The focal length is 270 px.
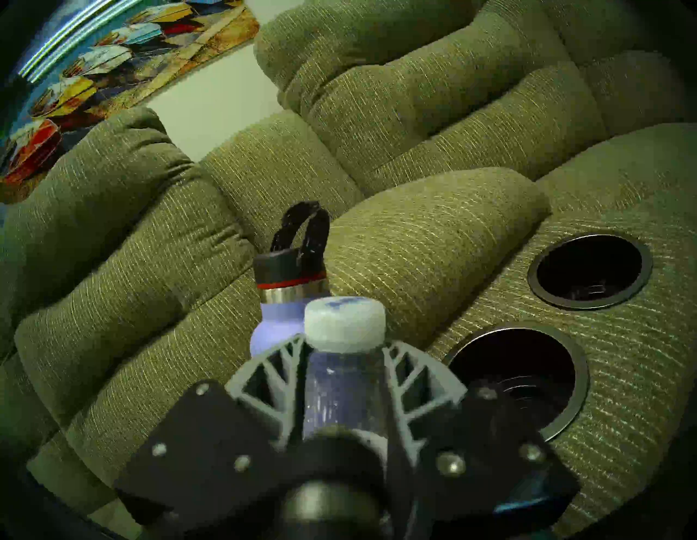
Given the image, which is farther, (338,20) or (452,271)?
(338,20)

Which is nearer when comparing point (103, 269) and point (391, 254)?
point (391, 254)

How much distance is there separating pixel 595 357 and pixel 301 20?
0.773m

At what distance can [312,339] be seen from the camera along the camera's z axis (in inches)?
4.08

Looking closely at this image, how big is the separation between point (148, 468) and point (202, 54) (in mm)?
1142

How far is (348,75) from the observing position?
1.775ft

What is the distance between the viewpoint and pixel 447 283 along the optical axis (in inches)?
9.49

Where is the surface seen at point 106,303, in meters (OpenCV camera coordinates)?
(-0.444, 0.059, 0.419)

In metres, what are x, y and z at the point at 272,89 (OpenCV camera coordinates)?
(-0.266, -0.641, 0.859)

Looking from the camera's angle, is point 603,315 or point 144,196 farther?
point 144,196

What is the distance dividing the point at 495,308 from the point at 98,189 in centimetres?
64.9

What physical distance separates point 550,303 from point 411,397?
0.193 metres

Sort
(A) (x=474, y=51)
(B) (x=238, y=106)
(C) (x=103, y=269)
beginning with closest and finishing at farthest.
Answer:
(C) (x=103, y=269) < (A) (x=474, y=51) < (B) (x=238, y=106)

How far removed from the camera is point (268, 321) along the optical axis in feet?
0.555

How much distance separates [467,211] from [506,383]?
0.171m

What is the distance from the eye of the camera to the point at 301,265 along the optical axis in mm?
159

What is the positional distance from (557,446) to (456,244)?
180 millimetres

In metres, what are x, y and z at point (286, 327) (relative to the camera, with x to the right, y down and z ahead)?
(-0.038, 0.035, 0.161)

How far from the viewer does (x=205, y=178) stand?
0.529 meters

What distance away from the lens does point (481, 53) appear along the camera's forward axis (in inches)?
19.43

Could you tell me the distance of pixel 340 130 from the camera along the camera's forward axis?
59.0 cm

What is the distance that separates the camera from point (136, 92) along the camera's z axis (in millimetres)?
692

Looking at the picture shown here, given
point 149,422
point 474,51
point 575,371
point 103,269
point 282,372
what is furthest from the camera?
point 474,51
